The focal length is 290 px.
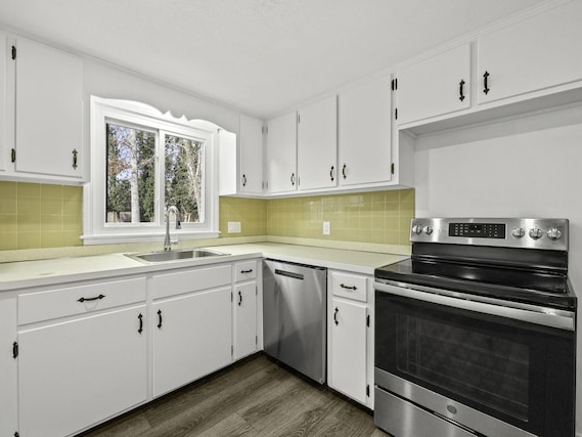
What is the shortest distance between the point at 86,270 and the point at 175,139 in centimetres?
147

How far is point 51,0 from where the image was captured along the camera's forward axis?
4.44 ft

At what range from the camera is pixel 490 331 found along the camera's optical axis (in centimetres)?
126

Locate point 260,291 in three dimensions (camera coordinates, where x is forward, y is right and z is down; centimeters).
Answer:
(236, -26, 60)

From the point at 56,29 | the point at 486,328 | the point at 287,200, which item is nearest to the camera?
the point at 486,328

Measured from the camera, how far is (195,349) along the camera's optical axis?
6.32 feet

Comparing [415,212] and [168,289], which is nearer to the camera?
[168,289]

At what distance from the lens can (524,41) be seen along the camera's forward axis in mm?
1481

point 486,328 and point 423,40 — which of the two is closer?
point 486,328

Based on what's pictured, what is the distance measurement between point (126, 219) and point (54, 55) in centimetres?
115

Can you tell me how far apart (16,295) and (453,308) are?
2.02 meters

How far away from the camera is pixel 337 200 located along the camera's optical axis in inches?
106

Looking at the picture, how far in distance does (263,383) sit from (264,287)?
690 mm

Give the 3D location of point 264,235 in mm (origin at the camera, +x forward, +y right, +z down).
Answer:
(3303, -316, 204)

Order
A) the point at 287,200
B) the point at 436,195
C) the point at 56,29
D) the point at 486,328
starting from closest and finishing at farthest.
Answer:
the point at 486,328
the point at 56,29
the point at 436,195
the point at 287,200

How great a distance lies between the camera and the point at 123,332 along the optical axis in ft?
5.23

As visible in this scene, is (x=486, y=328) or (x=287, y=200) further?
(x=287, y=200)

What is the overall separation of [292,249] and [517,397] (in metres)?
1.69

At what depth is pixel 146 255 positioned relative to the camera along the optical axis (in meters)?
2.10

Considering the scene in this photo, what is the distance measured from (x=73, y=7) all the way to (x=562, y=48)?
7.84 feet

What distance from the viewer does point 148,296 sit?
170 cm

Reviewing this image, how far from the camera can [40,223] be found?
1797 mm

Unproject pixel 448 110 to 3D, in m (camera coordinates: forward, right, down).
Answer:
(1.73, 0.93, -0.64)
